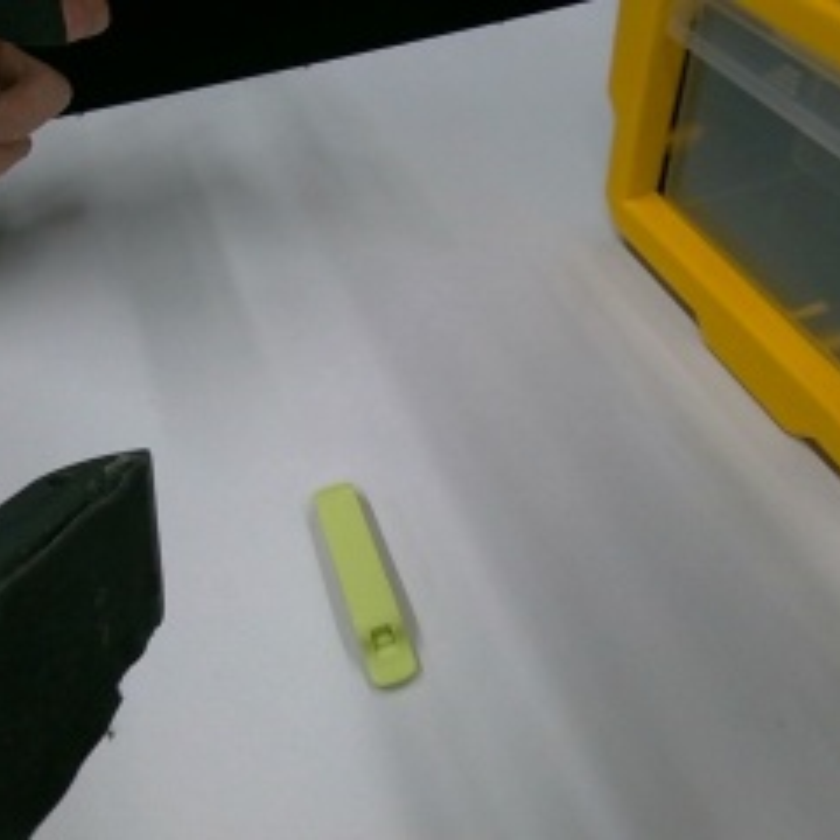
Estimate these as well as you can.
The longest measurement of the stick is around 6.2 cm.
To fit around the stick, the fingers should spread 1.6 cm.
